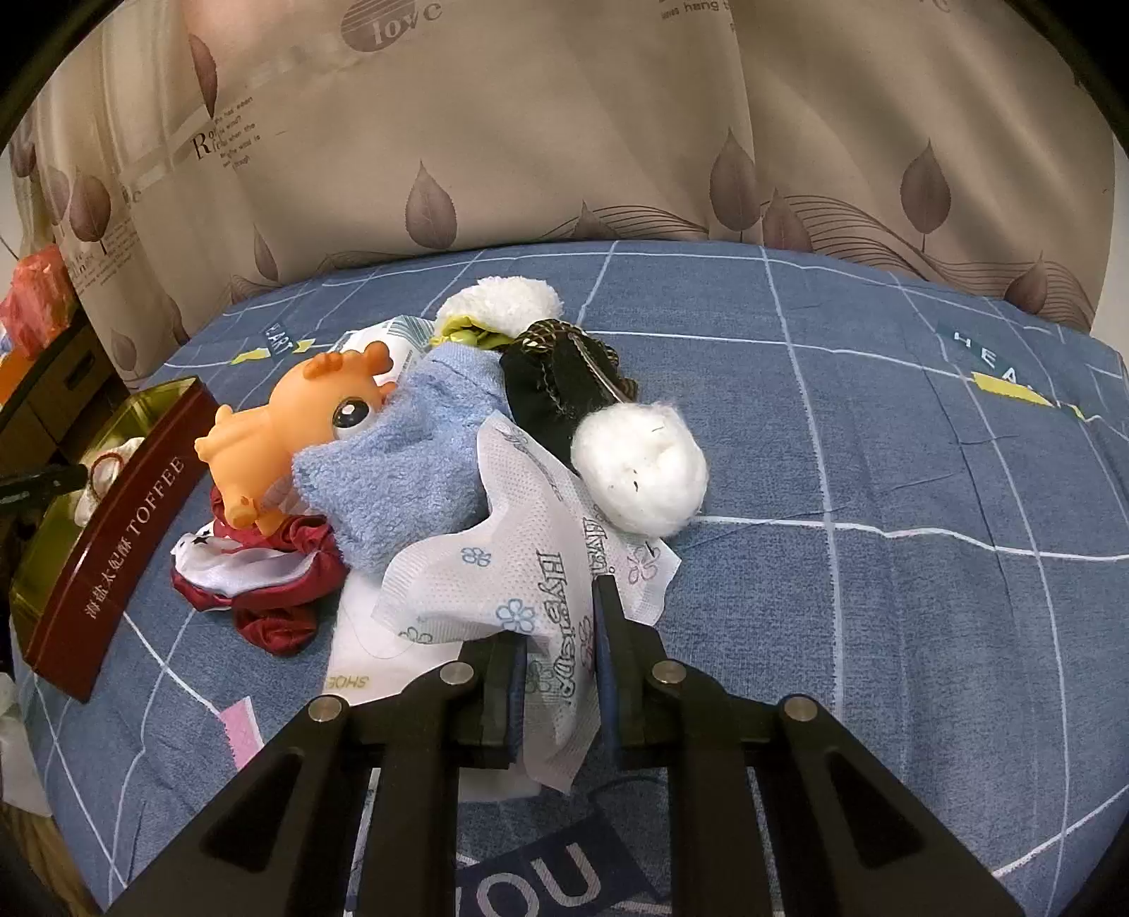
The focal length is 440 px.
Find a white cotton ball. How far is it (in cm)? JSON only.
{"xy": [639, 466], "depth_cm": 13.2}
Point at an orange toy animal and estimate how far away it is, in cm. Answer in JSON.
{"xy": [290, 424], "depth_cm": 12.4}
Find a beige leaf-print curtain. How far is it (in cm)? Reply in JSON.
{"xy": [565, 128], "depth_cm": 26.8}
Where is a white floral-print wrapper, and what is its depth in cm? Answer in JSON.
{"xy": [523, 565], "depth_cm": 9.9}
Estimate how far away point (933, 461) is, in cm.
14.2
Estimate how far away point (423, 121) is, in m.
0.271
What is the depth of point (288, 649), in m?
0.125
